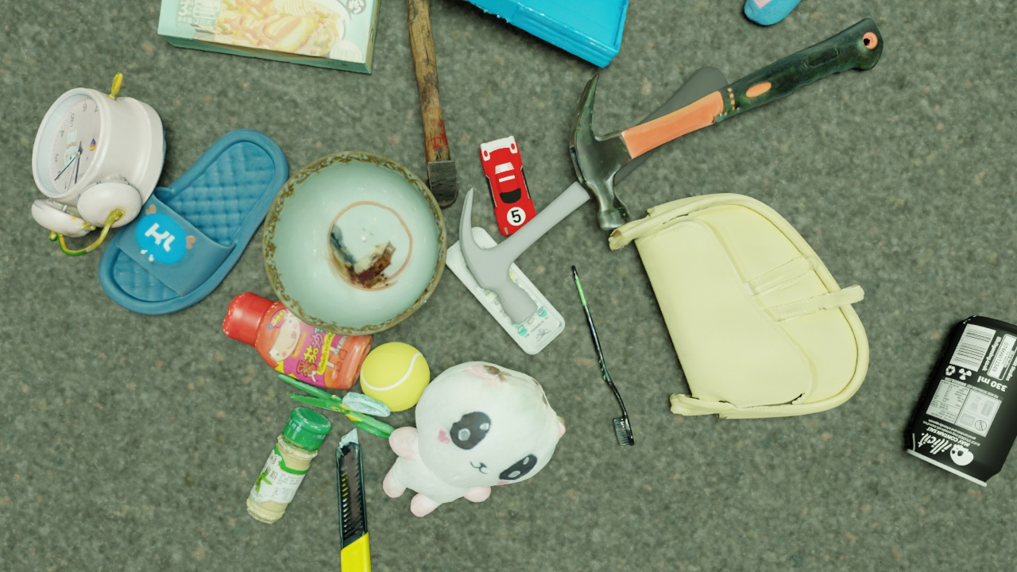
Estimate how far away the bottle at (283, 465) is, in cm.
70.4
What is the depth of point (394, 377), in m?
0.657
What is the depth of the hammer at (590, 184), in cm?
69.1
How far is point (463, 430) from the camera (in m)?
0.629
